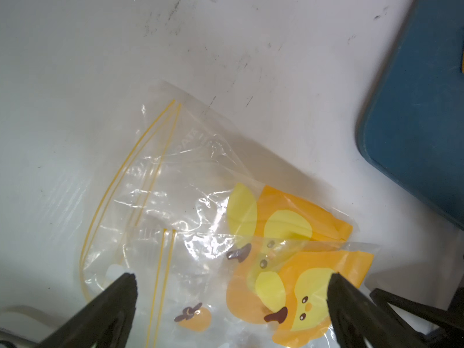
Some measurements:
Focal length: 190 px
How far ahead of the fingertips, in the direction they point, is the blue tray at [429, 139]? I need it in centimetres.
Answer:
15.9
In the picture from the camera on the wrist, what's the up/down difference between the blue tray and the gripper's direction line? I need it in centimetres.
Answer:
up: 1.8
Is the blue tray further left than the gripper is? Yes or no?
Answer:
No
